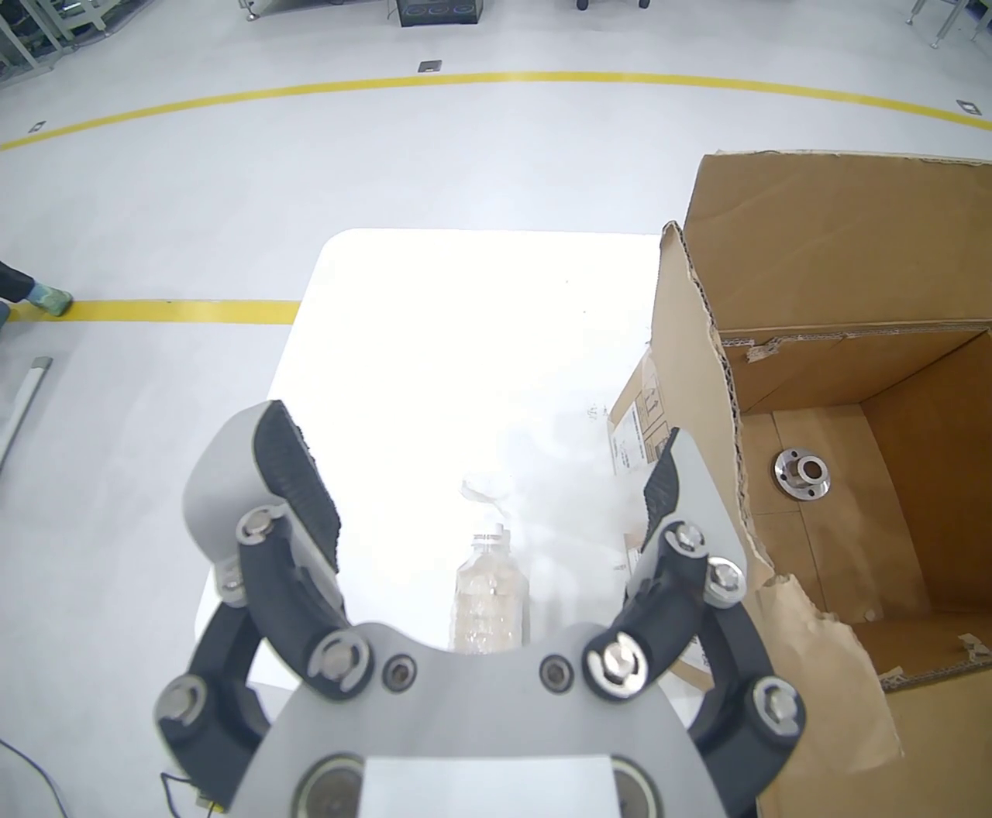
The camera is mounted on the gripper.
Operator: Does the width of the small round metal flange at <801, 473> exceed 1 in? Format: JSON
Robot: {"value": true}
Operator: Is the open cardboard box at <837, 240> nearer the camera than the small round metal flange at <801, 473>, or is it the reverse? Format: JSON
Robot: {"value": "open cardboard box"}
